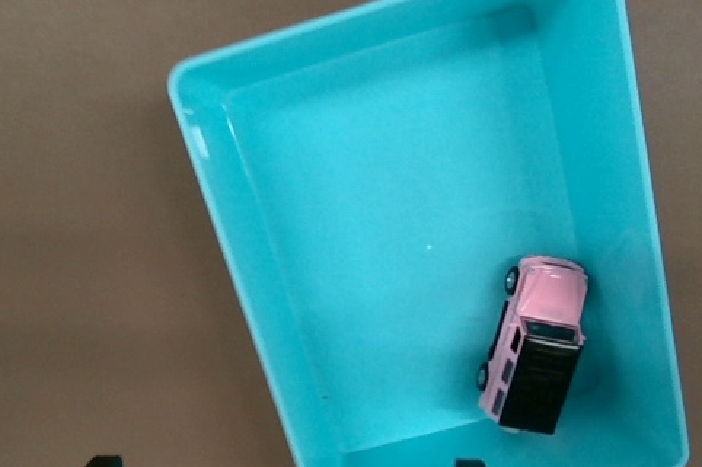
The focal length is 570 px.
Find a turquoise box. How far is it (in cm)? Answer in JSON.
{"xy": [257, 293], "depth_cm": 35.3}
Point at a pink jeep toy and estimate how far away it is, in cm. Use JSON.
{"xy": [536, 344], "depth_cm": 38.2}
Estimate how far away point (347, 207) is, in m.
0.415
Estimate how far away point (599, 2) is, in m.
0.302
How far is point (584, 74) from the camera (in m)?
0.339
